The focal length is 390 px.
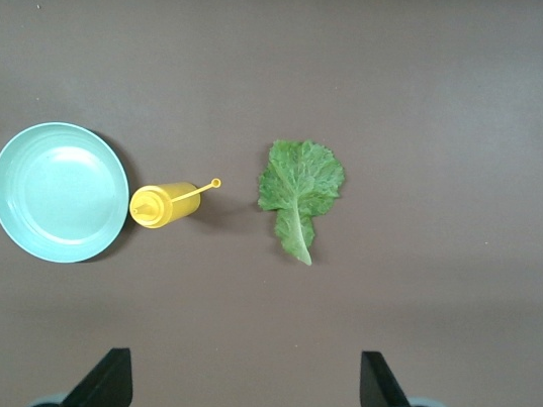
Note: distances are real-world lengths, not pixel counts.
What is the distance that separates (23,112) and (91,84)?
110 millimetres

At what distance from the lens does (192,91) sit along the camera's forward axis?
1.826 feet

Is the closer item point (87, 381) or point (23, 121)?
point (87, 381)

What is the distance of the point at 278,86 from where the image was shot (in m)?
0.551

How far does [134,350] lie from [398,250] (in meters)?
0.427

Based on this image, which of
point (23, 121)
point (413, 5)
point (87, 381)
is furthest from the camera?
point (23, 121)

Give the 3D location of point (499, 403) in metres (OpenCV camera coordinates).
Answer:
(0.345, 0.304, 0.574)

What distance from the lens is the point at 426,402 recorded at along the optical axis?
57.8 centimetres

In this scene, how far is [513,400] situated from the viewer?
1.878 ft

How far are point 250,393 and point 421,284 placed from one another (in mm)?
308

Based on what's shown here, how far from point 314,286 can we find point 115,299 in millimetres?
301

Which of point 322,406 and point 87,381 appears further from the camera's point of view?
point 322,406

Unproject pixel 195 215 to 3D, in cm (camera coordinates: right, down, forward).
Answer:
(-11.0, 1.8, 57.2)

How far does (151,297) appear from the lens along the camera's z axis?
586 mm

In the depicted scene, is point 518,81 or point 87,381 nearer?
point 87,381

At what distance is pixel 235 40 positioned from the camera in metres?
0.548

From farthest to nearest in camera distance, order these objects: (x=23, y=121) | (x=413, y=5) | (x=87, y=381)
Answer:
1. (x=23, y=121)
2. (x=413, y=5)
3. (x=87, y=381)

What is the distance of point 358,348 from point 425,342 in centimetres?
10.0

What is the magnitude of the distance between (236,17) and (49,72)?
10.94 inches

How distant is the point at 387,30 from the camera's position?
1.764 ft

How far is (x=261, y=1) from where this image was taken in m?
0.542

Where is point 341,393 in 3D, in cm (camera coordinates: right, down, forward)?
(10.7, 29.1, 58.4)

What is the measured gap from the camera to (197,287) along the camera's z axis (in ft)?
1.906
